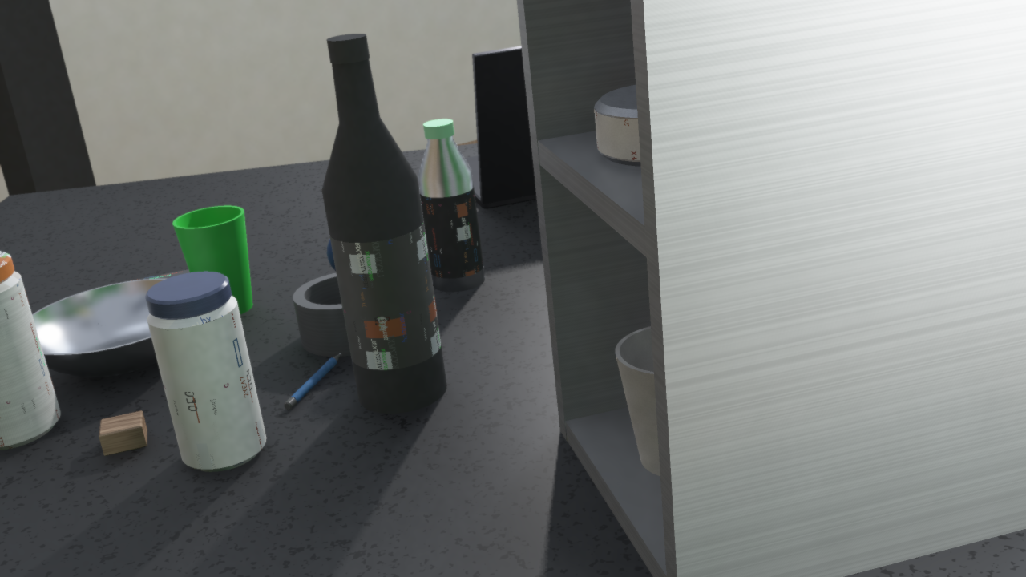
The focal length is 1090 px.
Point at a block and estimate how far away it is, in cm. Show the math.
Location: (123, 433)
Opposite edges: (99, 438), (146, 427)
Span in pixels = √((146 - 99)² + (438 - 427)²) = 48 px
Physical span ≈ 3.7 cm
Depth = focal length · physical span / span in pixels = 1090 · 3.7 / 48 = 84.0 cm
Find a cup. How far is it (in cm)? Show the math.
Location: (218, 247)
Opposite edges: (187, 264), (248, 258)
Span in pixels = √((248 - 187)² + (264 - 258)²) = 61 px
Physical span ≈ 6.1 cm
Depth = focal length · physical span / span in pixels = 1090 · 6.1 / 61 = 109.0 cm
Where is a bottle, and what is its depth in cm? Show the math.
Location: (379, 247)
Opposite edges: (343, 34), (409, 411)
Span in pixels = √((409 - 343)² + (411 - 34)²) = 383 px
Physical span ≈ 30.5 cm
Depth = focal length · physical span / span in pixels = 1090 · 30.5 / 383 = 86.8 cm
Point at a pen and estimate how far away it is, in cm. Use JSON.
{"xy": [311, 382], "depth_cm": 95.7}
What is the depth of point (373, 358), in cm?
88.5
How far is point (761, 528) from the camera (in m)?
0.62
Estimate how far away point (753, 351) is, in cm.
58.0
